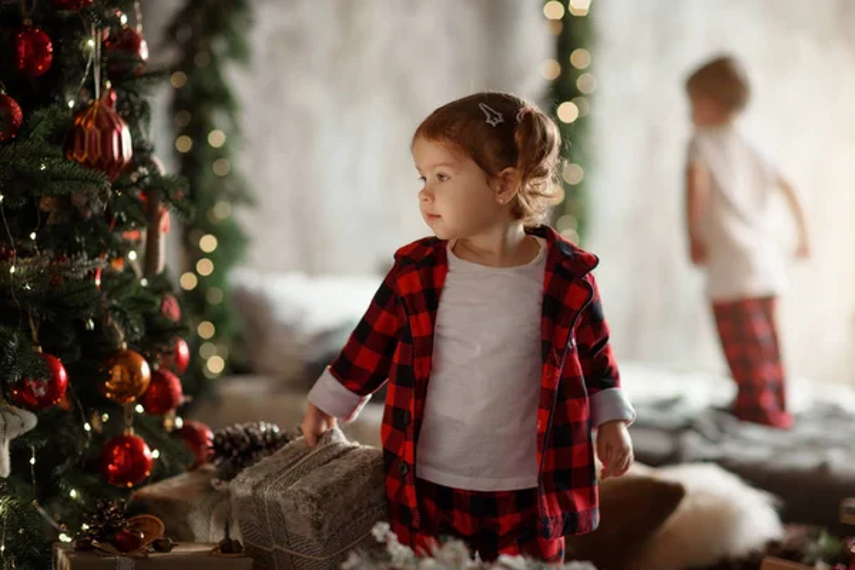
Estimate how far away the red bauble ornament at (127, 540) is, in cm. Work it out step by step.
Opposite edges: (110, 540), (144, 540)
Actual span ≈ 6.1 cm
Apparent span = 144 − 110 = 34 px
Focal length ≈ 960 px
Depth = focal length × actual span / apparent span = 960 × 6.1 / 34 = 172.2 cm
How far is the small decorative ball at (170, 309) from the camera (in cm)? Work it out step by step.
Opposite edges: (171, 294), (171, 321)
Actual span ≈ 6.3 cm
Apparent span = 321 − 294 = 27 px
Depth = focal length × actual span / apparent span = 960 × 6.3 / 27 = 224.0 cm
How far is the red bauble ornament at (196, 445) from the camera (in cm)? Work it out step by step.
Opposite edges: (184, 420), (209, 461)
Actual span ≈ 11.9 cm
Apparent span = √((209 − 184)² + (461 − 420)²) = 48 px
Depth = focal length × actual span / apparent span = 960 × 11.9 / 48 = 238.0 cm
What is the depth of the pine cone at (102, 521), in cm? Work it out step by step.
Opposite edges: (82, 522), (125, 522)
Actual span ≈ 8.0 cm
Apparent span = 125 − 82 = 43 px
Depth = focal length × actual span / apparent span = 960 × 8.0 / 43 = 178.6 cm
